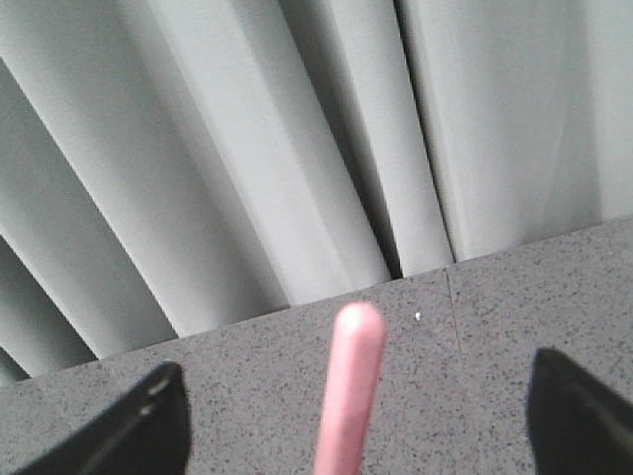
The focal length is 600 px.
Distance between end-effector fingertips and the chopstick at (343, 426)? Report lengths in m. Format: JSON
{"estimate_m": 0.017}
